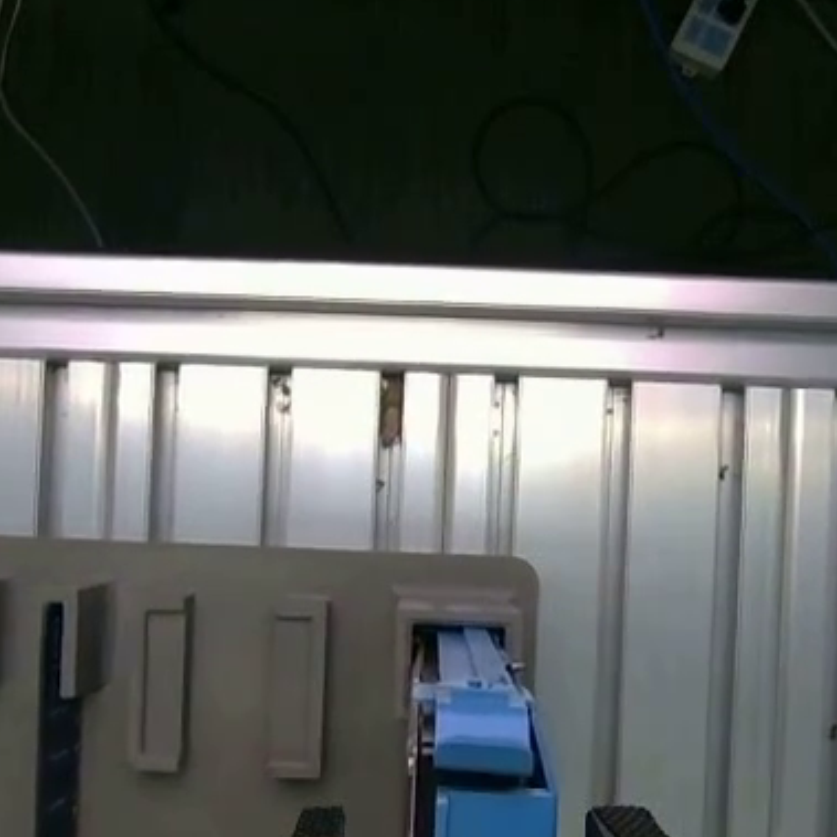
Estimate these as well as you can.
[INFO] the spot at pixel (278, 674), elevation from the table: 0.016m.
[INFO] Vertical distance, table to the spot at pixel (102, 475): 0.000m.
